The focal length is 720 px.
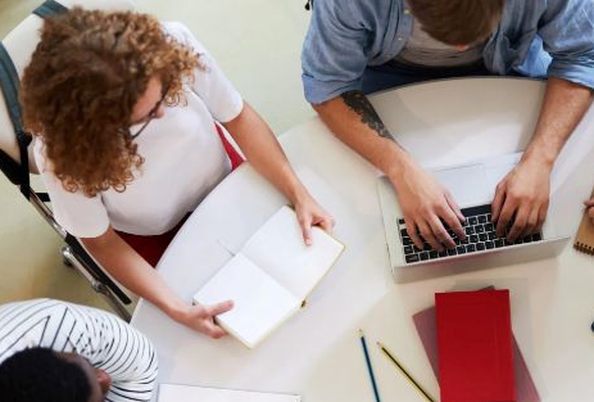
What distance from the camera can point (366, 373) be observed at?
128cm

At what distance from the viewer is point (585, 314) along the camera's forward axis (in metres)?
1.27

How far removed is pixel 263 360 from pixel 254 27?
1.64 m

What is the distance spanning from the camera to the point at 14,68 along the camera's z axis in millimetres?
1543

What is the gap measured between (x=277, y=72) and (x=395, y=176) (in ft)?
4.24

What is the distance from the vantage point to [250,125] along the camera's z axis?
151 cm

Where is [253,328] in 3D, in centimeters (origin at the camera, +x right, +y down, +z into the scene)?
(-8, 23, 130)

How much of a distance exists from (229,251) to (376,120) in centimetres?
40

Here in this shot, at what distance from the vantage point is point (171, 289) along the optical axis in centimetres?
138

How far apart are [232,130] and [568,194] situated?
70cm

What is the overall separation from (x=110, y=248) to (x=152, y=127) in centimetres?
25

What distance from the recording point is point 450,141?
1.45m

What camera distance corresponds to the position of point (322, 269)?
134 centimetres

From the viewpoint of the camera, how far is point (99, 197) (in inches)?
55.8

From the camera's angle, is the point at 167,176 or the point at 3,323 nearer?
the point at 3,323

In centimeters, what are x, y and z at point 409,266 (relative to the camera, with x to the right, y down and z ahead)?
(20, 12, 129)

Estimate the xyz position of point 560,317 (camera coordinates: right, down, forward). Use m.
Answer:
(0.48, 0.21, 1.28)

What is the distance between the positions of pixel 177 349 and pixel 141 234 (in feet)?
1.30

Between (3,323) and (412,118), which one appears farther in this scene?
(412,118)

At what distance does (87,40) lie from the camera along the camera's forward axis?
1202mm
